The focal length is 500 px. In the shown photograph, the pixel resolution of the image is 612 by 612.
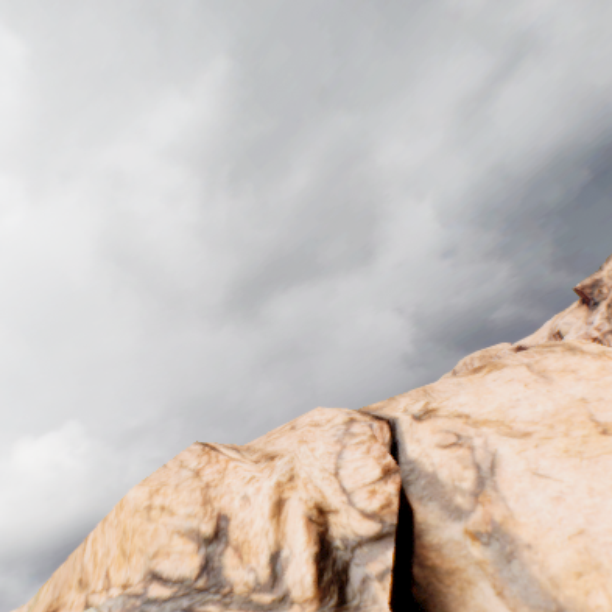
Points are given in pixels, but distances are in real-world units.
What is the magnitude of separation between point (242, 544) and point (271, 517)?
54 cm

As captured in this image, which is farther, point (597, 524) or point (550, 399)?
point (550, 399)

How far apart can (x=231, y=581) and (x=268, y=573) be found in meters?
0.52

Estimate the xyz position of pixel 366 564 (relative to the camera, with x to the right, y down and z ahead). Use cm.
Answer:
(76, 345, 669)

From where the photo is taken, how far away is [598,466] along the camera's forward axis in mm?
9135

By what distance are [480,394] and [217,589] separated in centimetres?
739

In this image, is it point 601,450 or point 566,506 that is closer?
point 566,506

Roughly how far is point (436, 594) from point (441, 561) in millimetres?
611

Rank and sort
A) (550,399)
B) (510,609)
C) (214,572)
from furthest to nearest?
(550,399) → (510,609) → (214,572)

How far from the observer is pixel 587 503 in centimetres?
850

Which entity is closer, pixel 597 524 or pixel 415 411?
pixel 597 524

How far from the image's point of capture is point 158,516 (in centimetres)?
741

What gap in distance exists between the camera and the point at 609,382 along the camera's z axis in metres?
11.5

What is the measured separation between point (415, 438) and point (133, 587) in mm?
6081

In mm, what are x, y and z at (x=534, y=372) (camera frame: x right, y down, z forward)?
(5312, 1624, 12334)

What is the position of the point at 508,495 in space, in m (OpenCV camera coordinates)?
(3.40, 3.28, 8.88)

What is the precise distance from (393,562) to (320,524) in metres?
1.11

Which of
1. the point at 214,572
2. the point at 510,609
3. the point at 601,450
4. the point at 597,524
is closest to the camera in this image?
the point at 214,572

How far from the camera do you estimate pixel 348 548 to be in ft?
22.4

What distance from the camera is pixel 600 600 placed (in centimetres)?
717

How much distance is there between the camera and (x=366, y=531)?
287 inches

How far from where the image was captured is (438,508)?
8892 mm

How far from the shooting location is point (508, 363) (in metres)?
13.1
